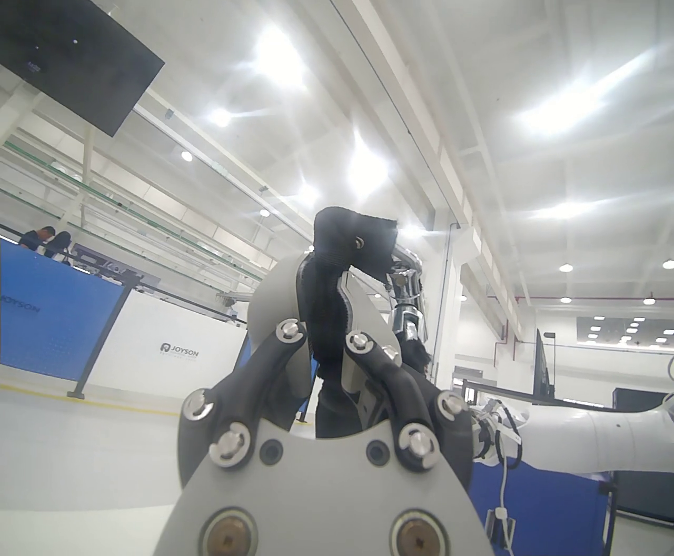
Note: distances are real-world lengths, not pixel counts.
distance from the spot at pixel column 219, row 72 to the spot at pixel column 204, row 335 is roughly 3.73 m
The distance between the camera and the spot at pixel column 204, row 335 comes out to 2.94 m.
The camera depth at the spot at pixel column 155, row 517 is 0.40 m.
The spot at pixel column 529, row 149 has a depth from the camera of 3.81 m.
The z-distance from the camera to the spot at pixel column 263, row 390 is 0.08 m.
How much farther the spot at pixel column 119, row 189 is than the spot at pixel column 284, row 56 from the camera: 1.45 m.
From the viewpoint of this photo, the spot at pixel column 219, row 72 is 3.52 m away.
